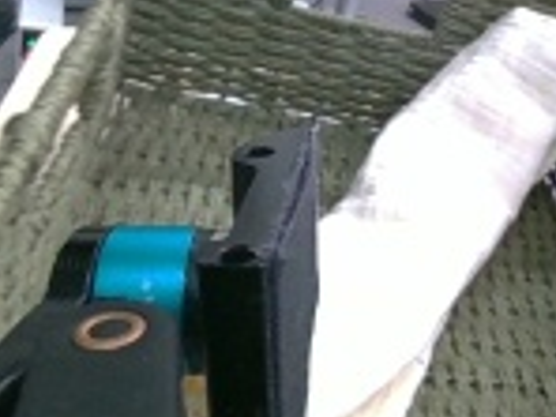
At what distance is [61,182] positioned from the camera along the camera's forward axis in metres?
0.29

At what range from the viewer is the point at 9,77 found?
1.75m

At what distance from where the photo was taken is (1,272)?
208 millimetres

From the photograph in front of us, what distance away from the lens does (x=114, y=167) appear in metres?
0.40

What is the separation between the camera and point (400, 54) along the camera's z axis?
447mm

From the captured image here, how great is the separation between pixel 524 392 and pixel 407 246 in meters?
0.08

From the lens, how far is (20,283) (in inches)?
9.69

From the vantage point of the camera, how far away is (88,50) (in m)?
0.26

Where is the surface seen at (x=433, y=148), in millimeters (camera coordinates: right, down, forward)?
(78, -30, 399)

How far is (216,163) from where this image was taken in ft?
1.38

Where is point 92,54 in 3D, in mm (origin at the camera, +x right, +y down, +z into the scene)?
(-58, -49, 264)

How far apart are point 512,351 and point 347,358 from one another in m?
0.10

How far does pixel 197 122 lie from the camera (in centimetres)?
44.8

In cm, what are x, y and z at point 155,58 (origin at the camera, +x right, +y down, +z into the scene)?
(-6.5, -8.3, 45.2)
